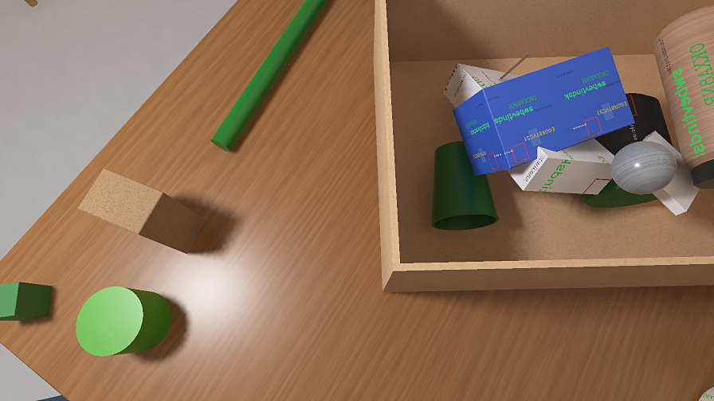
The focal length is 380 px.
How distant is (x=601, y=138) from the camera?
1.254ft

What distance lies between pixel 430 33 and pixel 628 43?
0.829ft

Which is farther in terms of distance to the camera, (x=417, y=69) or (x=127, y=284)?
(x=417, y=69)

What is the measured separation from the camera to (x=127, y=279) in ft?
1.392

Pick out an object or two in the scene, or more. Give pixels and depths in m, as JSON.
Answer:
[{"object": "ball", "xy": [643, 167], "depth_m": 0.291}, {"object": "cylinder", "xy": [123, 321], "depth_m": 0.357}, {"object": "box", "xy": [543, 112], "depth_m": 0.317}]

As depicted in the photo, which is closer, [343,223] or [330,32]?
[343,223]

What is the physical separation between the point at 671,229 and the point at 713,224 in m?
0.048

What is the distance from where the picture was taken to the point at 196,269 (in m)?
0.426

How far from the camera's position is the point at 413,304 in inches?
16.12

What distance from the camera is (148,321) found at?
0.367 metres

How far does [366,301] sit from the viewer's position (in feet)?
1.349

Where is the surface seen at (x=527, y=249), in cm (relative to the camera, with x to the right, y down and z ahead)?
(18.8, 5.4, 42.2)

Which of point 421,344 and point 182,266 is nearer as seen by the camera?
point 421,344

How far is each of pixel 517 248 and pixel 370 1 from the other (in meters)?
0.388

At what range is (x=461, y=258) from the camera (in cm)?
42.0

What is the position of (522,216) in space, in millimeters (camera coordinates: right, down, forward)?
(188, 19, 434)

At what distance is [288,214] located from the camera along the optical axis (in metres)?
0.444

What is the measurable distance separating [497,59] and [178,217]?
433 mm
